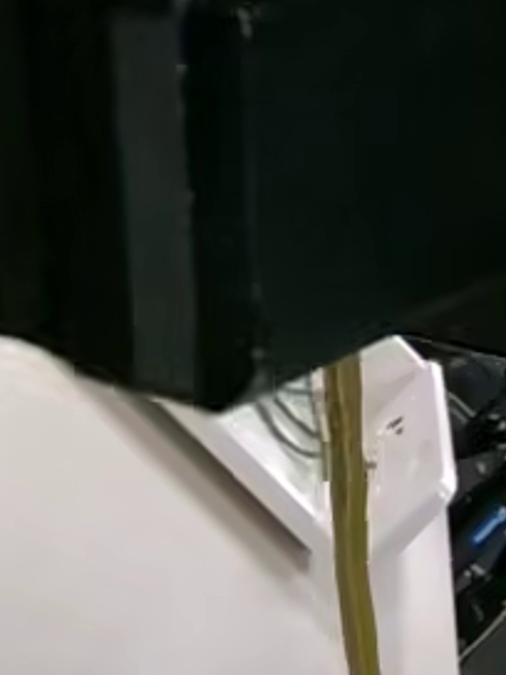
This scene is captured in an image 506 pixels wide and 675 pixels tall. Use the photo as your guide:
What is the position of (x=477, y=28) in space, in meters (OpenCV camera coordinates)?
(0.017, -0.023, 0.069)

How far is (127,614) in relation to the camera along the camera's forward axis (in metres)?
0.560

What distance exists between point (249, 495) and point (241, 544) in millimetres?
58

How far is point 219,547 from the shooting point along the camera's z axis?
677mm

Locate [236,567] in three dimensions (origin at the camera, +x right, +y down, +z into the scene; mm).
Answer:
(-10, 148, 676)

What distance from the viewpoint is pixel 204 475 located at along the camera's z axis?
0.725 m

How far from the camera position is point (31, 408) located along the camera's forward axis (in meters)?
0.616

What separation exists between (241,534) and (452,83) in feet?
2.160

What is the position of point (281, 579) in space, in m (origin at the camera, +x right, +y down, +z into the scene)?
(0.020, 0.163, 0.706)

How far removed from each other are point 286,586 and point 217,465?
9.9 cm

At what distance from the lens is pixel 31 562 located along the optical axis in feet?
1.731

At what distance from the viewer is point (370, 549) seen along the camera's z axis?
72.2 centimetres

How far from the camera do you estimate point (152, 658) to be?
0.550 metres

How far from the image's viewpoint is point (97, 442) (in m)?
0.646

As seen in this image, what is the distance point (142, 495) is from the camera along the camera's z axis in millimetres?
647
